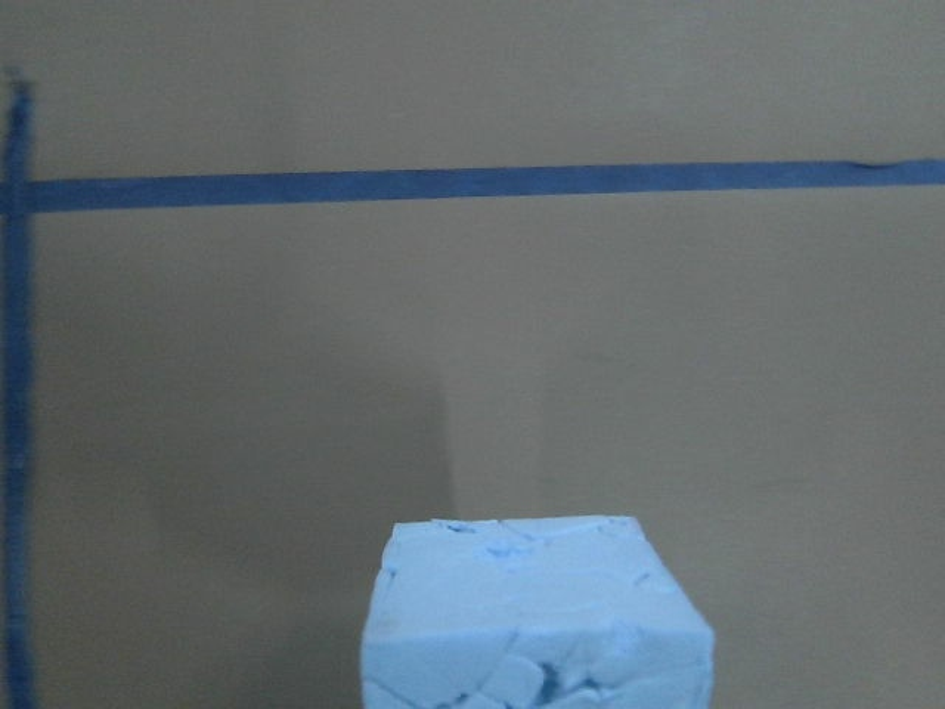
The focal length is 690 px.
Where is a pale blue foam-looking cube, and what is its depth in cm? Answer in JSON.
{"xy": [612, 628], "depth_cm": 14.1}
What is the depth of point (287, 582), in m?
0.233
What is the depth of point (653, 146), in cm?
25.2
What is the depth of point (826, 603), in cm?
26.2
